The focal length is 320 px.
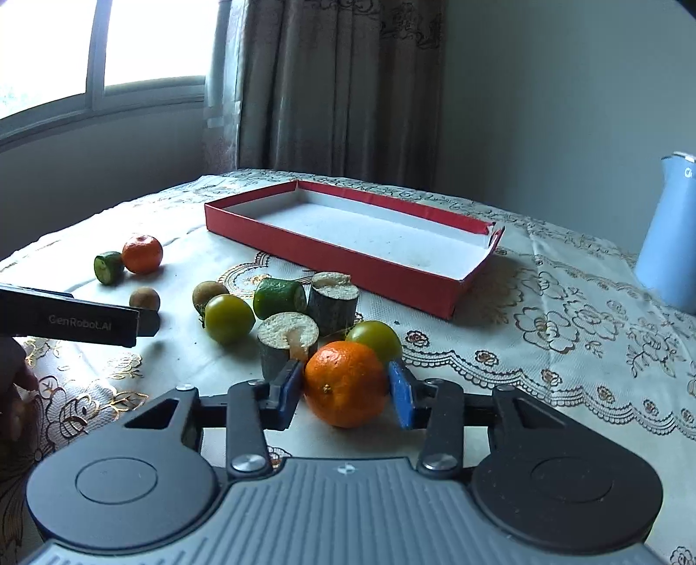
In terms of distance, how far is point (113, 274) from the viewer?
0.865 ft

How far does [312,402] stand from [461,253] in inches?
11.00

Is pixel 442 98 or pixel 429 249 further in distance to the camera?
pixel 442 98

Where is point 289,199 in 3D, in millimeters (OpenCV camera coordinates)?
(-89, -143, 493)

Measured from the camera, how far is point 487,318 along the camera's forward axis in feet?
0.838

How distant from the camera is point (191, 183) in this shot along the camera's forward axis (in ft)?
2.148

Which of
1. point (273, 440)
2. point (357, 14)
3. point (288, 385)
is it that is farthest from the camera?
point (357, 14)

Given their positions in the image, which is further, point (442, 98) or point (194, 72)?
point (442, 98)

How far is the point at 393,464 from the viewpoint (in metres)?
0.057

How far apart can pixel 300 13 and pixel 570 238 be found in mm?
864

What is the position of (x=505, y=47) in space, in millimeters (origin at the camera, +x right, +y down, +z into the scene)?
(602, -919, 862)

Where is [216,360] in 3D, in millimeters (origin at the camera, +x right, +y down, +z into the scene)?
(-82, 44, 192)

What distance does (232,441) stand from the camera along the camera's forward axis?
0.065 metres

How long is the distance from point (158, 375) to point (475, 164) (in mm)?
1285

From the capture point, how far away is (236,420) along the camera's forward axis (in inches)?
2.94

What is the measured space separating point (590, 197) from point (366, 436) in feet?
3.757

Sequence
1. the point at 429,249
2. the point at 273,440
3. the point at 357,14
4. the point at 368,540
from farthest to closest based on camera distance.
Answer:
the point at 357,14 > the point at 429,249 > the point at 273,440 > the point at 368,540

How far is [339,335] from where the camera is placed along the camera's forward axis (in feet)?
0.720

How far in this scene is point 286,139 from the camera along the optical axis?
2.691ft

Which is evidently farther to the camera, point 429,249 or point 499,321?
point 429,249

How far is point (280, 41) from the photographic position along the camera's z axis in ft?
2.239

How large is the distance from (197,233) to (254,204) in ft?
0.315

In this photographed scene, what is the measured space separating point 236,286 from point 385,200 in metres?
0.249
